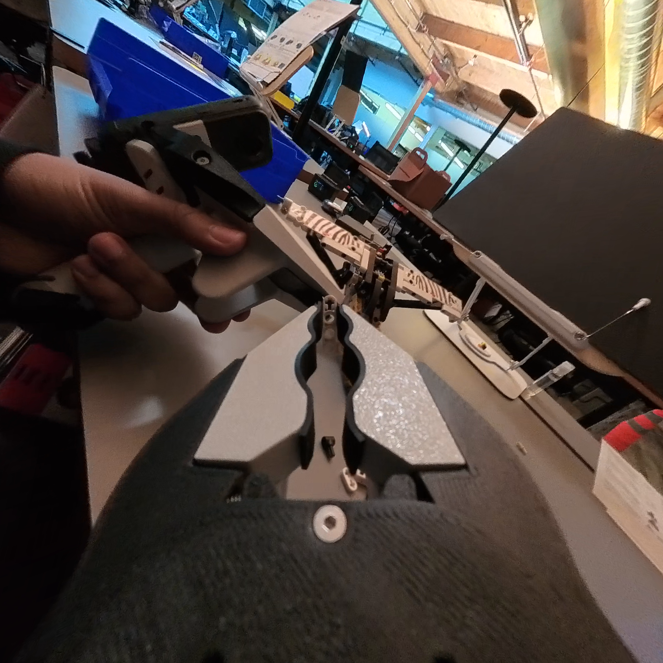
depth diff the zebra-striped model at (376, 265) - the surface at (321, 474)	13 cm
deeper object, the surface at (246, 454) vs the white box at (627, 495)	The white box at (627, 495)
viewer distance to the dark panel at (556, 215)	45 cm
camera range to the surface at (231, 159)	21 cm
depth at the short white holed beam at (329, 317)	14 cm
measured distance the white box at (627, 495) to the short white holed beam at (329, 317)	61 cm
